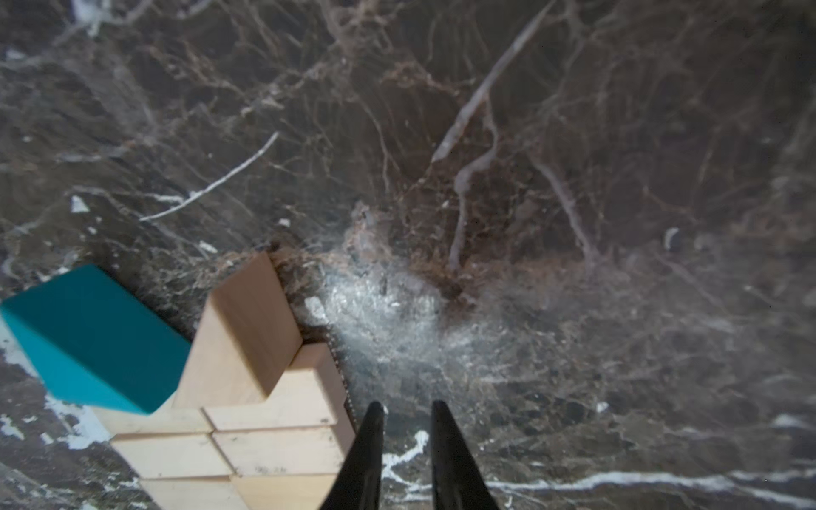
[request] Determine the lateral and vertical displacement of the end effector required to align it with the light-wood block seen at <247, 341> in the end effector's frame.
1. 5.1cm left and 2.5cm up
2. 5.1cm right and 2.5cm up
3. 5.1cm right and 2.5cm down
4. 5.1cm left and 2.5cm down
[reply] 1
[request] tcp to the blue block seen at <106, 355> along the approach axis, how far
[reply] 1.6cm
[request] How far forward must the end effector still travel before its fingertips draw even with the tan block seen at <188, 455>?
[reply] 2.4cm
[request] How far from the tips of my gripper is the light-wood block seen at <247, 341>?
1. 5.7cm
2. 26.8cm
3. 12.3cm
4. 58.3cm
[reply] 1
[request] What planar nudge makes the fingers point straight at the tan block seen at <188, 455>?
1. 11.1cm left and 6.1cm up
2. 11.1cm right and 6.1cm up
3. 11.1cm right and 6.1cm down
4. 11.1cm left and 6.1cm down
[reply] 4
